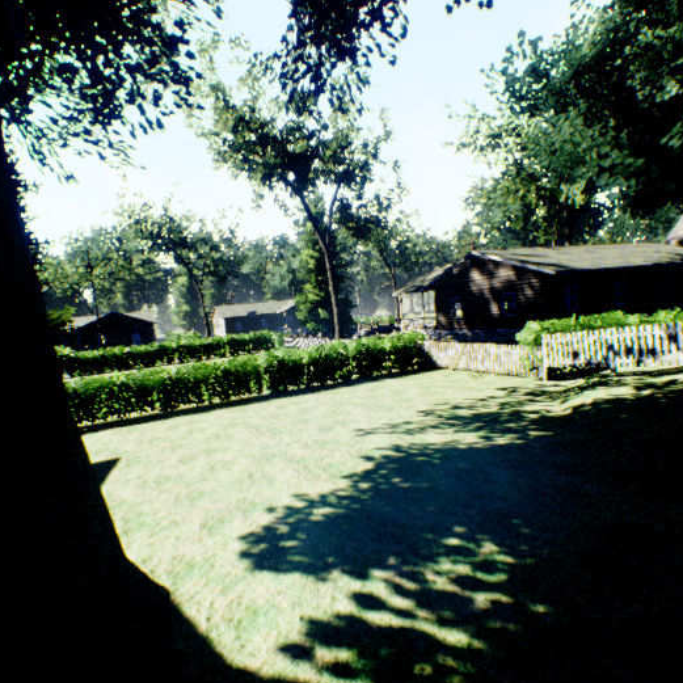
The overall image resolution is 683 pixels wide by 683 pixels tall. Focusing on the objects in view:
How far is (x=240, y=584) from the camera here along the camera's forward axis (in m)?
5.27

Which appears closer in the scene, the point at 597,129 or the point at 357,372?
the point at 357,372

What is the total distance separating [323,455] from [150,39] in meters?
9.15

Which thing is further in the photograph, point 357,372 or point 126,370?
point 126,370

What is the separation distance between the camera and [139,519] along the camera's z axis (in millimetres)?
7329

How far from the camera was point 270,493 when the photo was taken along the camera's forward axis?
8048 millimetres

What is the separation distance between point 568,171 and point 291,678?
34731 mm

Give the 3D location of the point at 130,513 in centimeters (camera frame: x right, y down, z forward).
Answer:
(-404, 330, 763)

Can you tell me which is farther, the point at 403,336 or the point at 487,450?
the point at 403,336

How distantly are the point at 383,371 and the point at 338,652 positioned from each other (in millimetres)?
18733

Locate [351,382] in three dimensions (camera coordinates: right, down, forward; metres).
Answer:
(0.48, 2.01, 20.19)

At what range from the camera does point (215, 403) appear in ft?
58.9

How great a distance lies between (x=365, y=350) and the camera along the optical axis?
2076 centimetres

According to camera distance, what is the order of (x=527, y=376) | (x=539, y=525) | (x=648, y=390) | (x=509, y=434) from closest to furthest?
(x=539, y=525) < (x=509, y=434) < (x=648, y=390) < (x=527, y=376)

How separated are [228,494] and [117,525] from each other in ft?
6.69

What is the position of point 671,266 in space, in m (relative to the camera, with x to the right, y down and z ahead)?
(24.33, -5.39, 32.82)

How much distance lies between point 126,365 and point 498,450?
123ft

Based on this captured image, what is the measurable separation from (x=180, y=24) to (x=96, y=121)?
225 cm

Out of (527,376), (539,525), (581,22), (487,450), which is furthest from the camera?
(581,22)

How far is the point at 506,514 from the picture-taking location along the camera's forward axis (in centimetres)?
659

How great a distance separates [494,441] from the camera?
10.1 m

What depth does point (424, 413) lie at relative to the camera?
13167mm

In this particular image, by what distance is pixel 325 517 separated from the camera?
6.93 metres
